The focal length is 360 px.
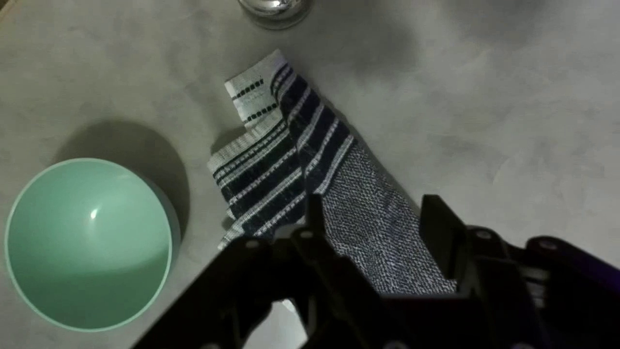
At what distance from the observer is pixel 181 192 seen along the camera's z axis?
1.264 feet

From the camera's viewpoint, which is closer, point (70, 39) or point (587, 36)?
point (587, 36)

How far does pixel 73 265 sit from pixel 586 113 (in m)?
0.539

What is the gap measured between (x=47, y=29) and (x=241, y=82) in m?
0.226

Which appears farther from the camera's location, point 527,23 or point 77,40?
point 77,40

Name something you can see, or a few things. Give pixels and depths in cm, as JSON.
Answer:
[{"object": "green bowl", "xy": [92, 242], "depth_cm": 37.5}]

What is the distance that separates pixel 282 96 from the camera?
0.368 meters

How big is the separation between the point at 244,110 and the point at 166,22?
5.06 inches

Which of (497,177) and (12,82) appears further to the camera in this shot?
(12,82)

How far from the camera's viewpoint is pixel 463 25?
362 millimetres

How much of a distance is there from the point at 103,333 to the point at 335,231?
28.1cm

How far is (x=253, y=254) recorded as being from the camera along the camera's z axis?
11.1 centimetres

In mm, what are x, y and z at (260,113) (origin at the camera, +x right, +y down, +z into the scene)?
(-54, -66, 376)

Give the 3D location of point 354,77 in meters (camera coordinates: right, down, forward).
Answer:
(0.044, -0.103, 0.370)

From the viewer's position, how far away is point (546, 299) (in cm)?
11.7

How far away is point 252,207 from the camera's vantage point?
35.2 cm

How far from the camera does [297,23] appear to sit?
1.208ft

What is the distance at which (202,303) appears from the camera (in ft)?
0.296
